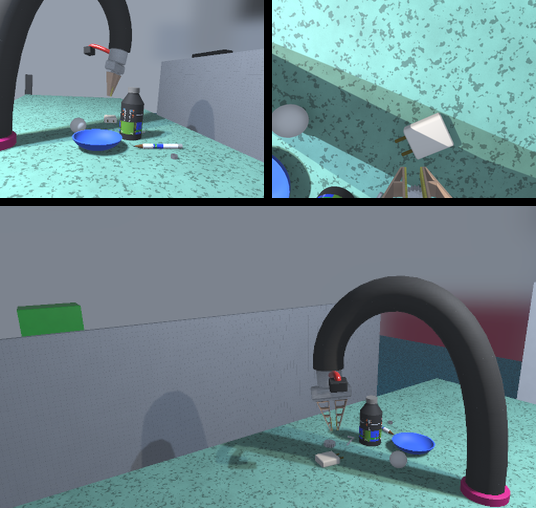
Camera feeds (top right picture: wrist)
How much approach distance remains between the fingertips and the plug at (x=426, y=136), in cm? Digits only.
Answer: 6.8
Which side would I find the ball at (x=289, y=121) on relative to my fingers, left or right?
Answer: left
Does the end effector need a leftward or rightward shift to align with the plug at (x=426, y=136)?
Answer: right
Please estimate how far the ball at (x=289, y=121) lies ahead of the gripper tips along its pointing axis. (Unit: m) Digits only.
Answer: 0.067
